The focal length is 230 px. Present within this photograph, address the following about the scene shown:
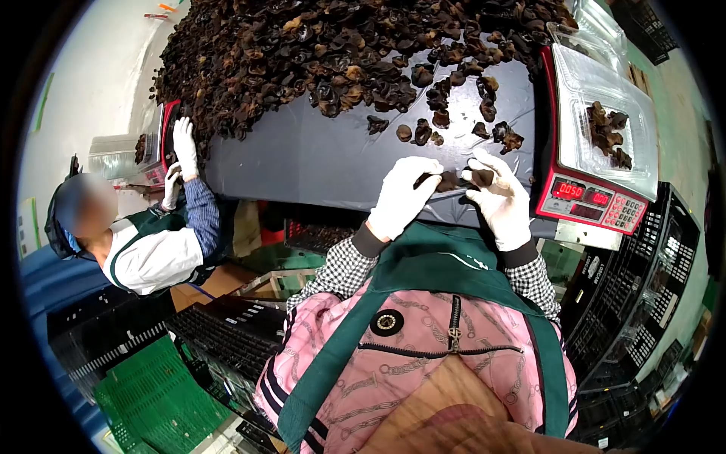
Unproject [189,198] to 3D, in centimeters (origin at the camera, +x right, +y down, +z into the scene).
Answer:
(-51.4, -7.0, 51.0)

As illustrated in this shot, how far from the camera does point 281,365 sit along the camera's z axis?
7.25 inches

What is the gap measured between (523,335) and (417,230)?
28.2 centimetres

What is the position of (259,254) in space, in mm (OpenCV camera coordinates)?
(-818, 235, 1570)

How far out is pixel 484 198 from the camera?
0.354 metres

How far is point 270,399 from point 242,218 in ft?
2.713

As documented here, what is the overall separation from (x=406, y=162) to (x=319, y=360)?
30.9 centimetres

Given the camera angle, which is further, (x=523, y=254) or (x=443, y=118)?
(x=443, y=118)

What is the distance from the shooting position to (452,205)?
16.11 inches

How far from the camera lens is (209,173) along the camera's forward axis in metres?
0.576

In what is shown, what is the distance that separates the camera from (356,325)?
0.219 m

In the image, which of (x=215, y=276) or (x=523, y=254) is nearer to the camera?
(x=523, y=254)

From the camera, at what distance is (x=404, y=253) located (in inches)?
16.67

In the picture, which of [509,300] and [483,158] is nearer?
[509,300]

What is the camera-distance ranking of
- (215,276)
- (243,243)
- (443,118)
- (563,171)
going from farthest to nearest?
1. (215,276)
2. (243,243)
3. (443,118)
4. (563,171)

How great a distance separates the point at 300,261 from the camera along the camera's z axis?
1.492 m

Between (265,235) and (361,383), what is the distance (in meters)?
1.058

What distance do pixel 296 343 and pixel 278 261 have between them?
147.4 cm

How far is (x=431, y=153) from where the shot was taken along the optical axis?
40.0 cm

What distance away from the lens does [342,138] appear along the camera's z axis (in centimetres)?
43.9

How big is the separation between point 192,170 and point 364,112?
1.753 feet

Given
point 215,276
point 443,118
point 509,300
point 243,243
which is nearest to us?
point 509,300

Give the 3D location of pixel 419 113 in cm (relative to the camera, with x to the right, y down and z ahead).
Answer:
(9.0, -20.0, 38.6)
